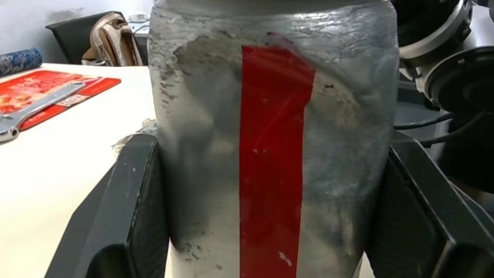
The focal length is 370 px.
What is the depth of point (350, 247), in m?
0.075
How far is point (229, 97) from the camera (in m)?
0.063
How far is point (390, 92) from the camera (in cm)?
6.5
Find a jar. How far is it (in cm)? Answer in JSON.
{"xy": [273, 161], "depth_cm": 6.5}
